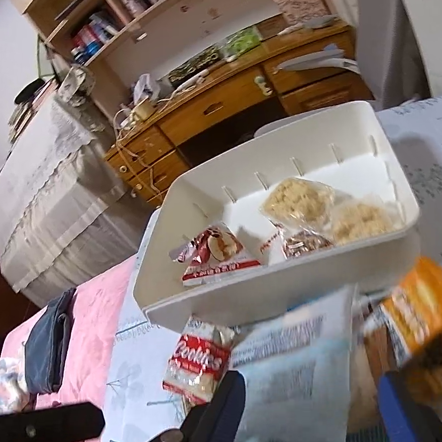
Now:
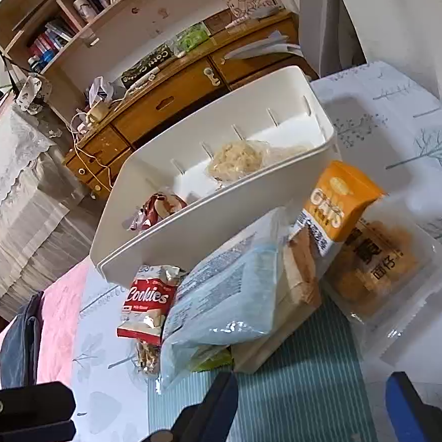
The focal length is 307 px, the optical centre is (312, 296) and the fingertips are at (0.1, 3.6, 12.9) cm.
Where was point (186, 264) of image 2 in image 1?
[241, 324]
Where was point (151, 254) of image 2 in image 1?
[202, 305]
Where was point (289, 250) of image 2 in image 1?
[363, 351]
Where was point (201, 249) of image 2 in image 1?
[257, 308]
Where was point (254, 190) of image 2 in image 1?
[325, 266]
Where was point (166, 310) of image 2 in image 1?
[219, 376]
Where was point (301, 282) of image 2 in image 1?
[375, 393]
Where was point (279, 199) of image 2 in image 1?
[351, 276]
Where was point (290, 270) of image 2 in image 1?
[365, 381]
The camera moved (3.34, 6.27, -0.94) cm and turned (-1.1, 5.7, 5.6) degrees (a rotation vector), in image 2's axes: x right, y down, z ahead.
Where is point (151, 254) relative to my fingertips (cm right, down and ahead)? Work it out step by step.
In image 1: (202, 305)
Lens distortion: too large to triangulate
Estimated depth ≈ 29.5 cm
Right of the camera ≈ -17.2 cm
Down from the camera ≈ -4.6 cm
From the fingertips = (right, down, depth) − fingertips = (-17.2, -4.6, 29.5) − (0.1, 3.6, 12.9) = (-17.3, -8.2, 16.6) cm
If I closed now, would that point be between the fingertips? no
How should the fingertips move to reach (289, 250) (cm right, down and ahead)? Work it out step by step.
In image 1: (363, 351)
Lens distortion: small
With the camera's turn undone = (363, 351) rotated by (1.1, -5.7, -5.6) degrees = (337, 341)
Parallax in y = 341 − 250 = 91 px
Pixels from centre = 341 − 296 = 45 px
Depth = (focal length × move down − pixels from centre × move ahead) ÷ parallax = (307 × 6.27 − 45 × (-0.94)) ÷ 91 = (1924.89 − (-42.3)) ÷ 91 = 1967.19 ÷ 91 = 21.6 cm
Right of the camera = (x − centre x) × depth ÷ focal length = (289 − 312) × 21.6 ÷ 307 = -1.6 cm
Down from the camera = (y − centre y) × depth ÷ focal length = (250 − 296) × 21.6 ÷ 307 = -3.2 cm
From the fingertips = (right, down, depth) − fingertips = (-1.6, -3.2, 21.6) − (0.1, 3.6, 12.9) = (-1.7, -6.8, 8.7) cm
If I closed now, would that point be between the fingertips? no
